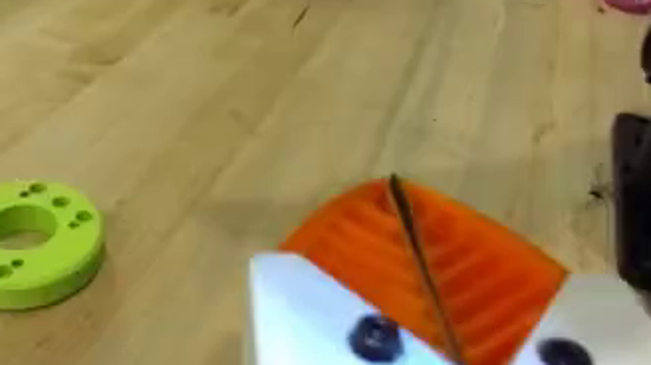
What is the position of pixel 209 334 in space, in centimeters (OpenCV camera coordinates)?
(-5.9, 7.7, 36.2)

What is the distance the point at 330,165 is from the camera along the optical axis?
1.637ft

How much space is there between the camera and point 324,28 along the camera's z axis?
2.228ft

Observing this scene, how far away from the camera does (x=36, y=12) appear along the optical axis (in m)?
0.628

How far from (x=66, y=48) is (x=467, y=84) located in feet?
1.107

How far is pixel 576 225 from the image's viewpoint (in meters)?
0.488

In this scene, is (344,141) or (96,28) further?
(96,28)

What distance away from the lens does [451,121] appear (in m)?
0.570

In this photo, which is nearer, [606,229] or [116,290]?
[116,290]

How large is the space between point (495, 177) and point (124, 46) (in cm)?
31.7

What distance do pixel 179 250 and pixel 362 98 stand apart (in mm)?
231

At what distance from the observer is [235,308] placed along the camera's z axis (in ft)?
1.238

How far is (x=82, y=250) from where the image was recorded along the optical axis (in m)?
0.367

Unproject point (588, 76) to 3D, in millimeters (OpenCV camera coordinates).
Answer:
(225, -93, 668)

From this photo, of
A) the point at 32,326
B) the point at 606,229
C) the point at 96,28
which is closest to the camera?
the point at 32,326

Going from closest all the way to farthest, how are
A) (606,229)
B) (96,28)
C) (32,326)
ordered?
(32,326)
(606,229)
(96,28)

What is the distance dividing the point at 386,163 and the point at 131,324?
22.4 centimetres

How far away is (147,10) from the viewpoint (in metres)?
0.662

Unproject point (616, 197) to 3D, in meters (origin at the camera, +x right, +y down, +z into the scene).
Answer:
(0.190, 0.009, 0.516)

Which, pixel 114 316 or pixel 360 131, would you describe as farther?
pixel 360 131

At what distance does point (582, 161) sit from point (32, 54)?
0.431 metres

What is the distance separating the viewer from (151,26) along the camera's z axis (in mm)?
636

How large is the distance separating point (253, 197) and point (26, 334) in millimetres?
167
